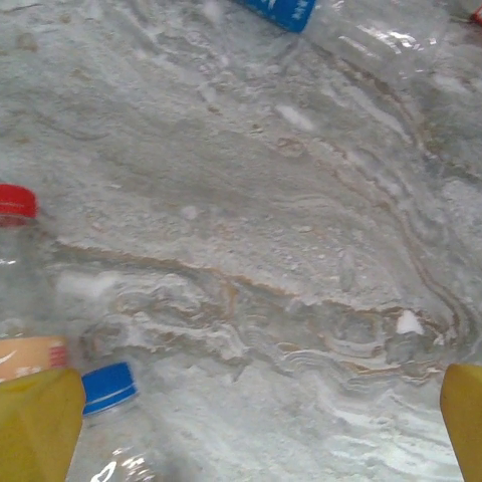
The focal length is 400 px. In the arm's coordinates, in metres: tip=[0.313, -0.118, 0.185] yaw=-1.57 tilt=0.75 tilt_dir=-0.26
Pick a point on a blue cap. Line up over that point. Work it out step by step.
Blue cap: pixel (109, 388)
Going straight down, the gripper lands at: (200, 365)
Gap right in the picture ~ -0.049 m
Gap up in the picture ~ -0.010 m
Picture right, in the arm's axes = (cos(yaw), sin(yaw)) = (cos(-1.57), sin(-1.57)) = (0.001, -1.000)
Picture up, in the arm's axes = (-sin(yaw), cos(yaw)) = (1.000, 0.001)
Move = gap right * picture right + gap up * picture up = -0.049 * (0.001, -1.000) + (-0.010) * (1.000, 0.001) = (-0.010, 0.049) m
Goal = tip + move = (0.313, -0.118) + (-0.010, 0.049) = (0.303, -0.069) m
Length of the move = sqrt((-0.010)**2 + 0.049**2) = 0.050 m
Already lined up (within 0.02 m)? 0.050 >= 0.02, so no
